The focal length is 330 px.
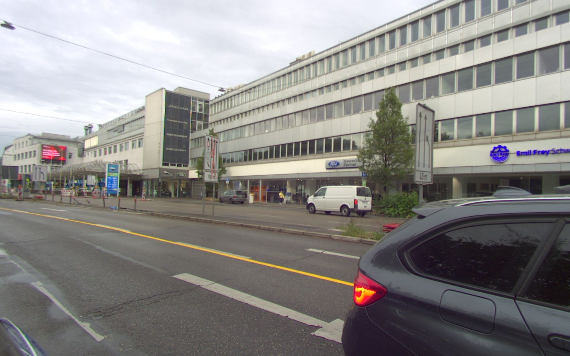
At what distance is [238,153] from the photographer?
4883 centimetres

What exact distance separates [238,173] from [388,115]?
27394 mm

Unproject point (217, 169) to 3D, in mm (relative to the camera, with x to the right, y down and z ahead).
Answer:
(-3240, -410, 15947)

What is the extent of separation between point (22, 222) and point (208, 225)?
793cm

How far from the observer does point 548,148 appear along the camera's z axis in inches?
780

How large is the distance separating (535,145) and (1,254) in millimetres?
25618

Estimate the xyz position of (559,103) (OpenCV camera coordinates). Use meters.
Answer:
(18.00, -4.76, 21.43)

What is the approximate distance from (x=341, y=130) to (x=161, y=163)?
125ft

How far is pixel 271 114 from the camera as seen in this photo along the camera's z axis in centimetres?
4236

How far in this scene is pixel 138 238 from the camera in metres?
9.58

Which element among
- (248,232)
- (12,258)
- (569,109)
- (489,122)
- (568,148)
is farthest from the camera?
(489,122)

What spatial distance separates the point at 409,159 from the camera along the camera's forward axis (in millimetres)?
25036

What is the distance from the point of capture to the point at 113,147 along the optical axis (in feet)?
264

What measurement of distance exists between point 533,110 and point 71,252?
91.6 ft

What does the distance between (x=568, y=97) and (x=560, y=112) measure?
0.85 metres

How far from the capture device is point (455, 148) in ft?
79.1

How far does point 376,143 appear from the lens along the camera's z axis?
25.8m

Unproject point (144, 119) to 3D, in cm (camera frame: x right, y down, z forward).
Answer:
(-2719, -1104, 6474)

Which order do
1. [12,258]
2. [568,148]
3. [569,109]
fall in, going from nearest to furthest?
[12,258]
[568,148]
[569,109]

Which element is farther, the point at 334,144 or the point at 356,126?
the point at 334,144

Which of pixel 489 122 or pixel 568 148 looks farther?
pixel 489 122

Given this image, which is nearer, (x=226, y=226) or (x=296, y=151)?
(x=226, y=226)

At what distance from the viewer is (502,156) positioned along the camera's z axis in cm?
2162
